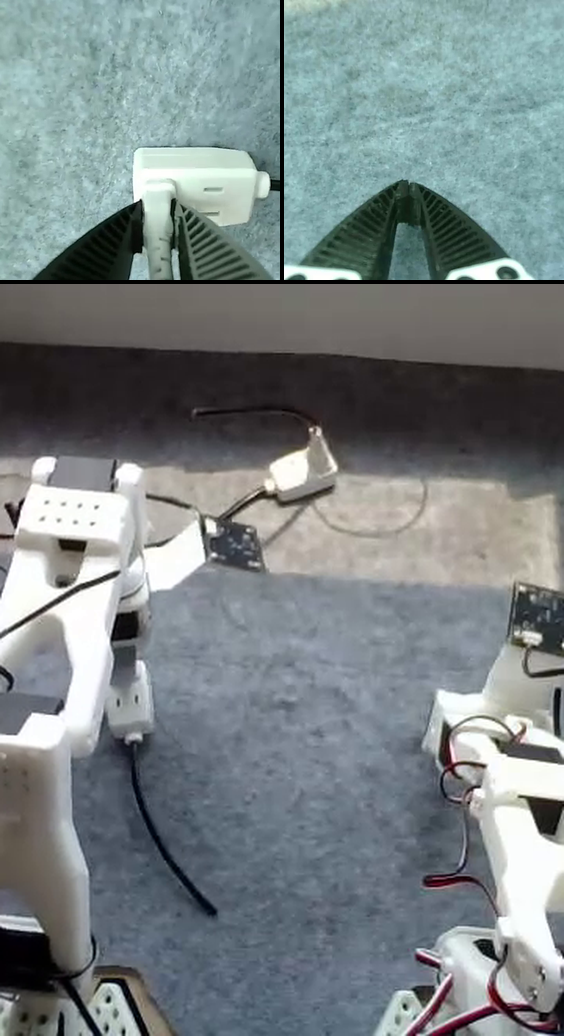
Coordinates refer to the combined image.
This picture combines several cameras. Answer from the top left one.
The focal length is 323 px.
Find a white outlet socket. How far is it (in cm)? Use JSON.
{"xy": [212, 183], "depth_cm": 12.2}
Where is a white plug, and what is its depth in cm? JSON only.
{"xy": [160, 234], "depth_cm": 11.3}
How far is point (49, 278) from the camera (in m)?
0.086
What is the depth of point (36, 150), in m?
0.101
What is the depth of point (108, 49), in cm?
9.3
